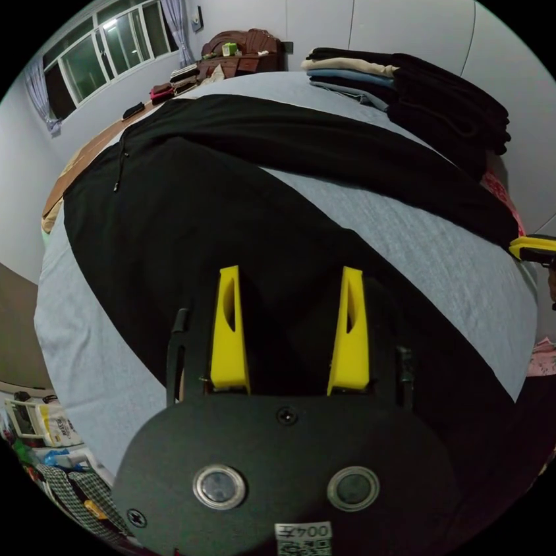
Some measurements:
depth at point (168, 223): 8.0 in
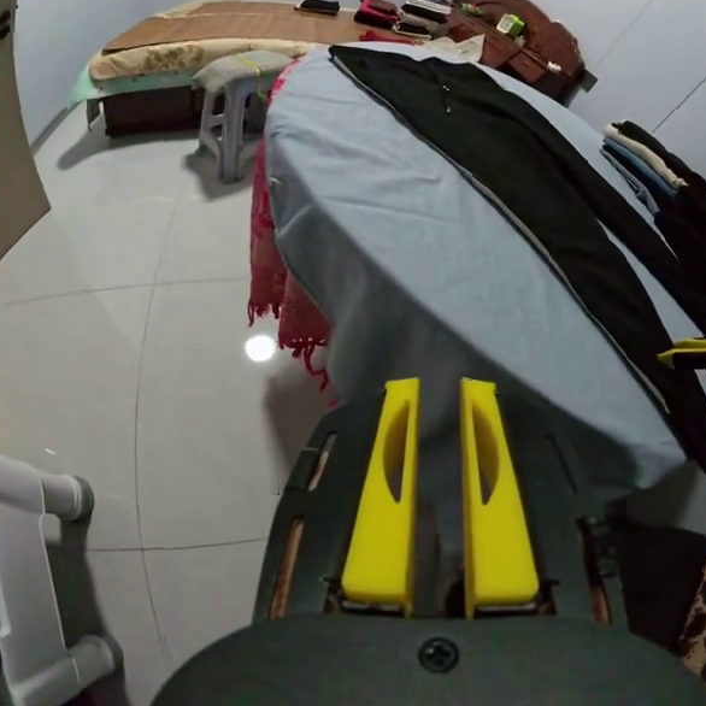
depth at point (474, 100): 23.8 in
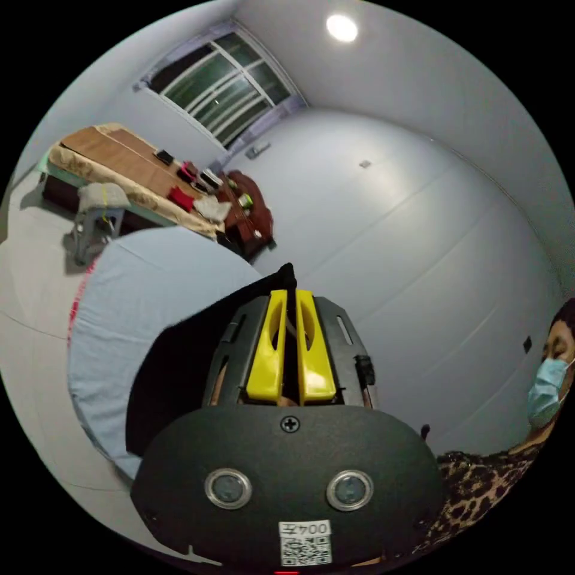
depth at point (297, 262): 64.5 in
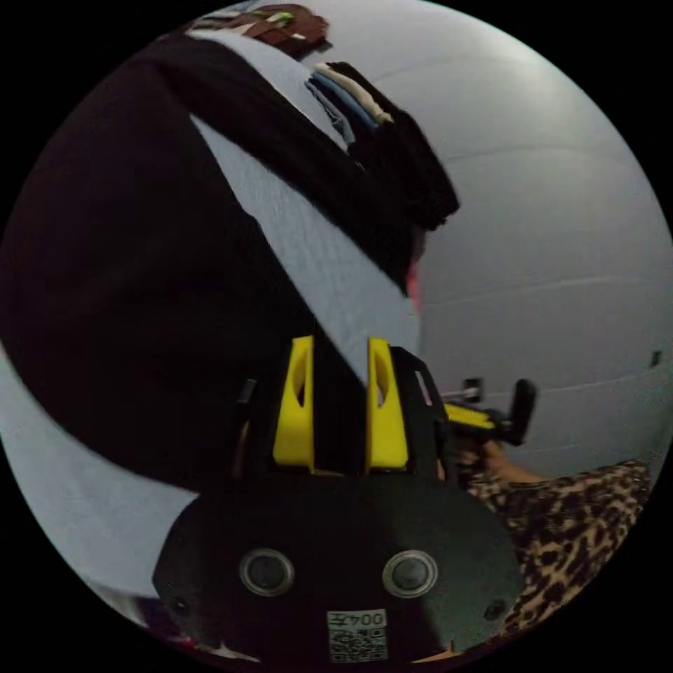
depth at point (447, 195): 17.0 in
